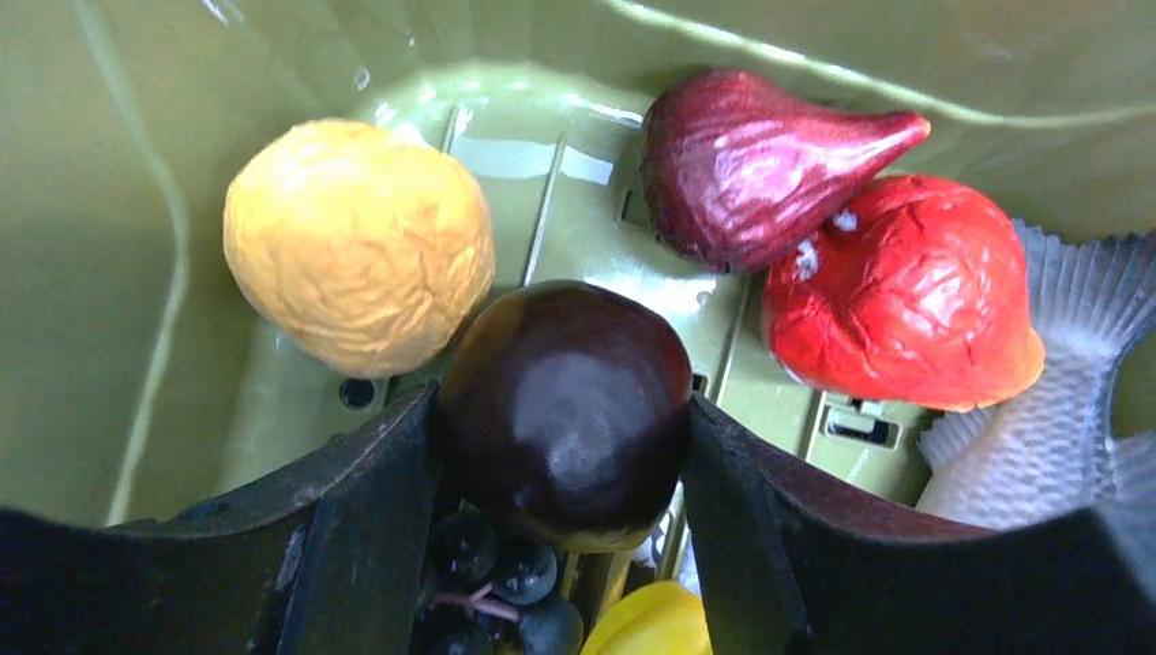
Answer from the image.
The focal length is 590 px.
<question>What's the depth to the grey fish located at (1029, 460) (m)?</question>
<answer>That's 0.153 metres.</answer>
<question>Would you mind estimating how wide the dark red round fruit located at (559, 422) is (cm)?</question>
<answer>5.3 centimetres, roughly.</answer>
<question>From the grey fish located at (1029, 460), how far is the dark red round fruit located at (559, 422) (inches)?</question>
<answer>Just about 5.1 inches.</answer>
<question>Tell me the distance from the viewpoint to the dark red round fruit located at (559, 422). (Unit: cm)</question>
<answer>I'd estimate 11.5 centimetres.</answer>
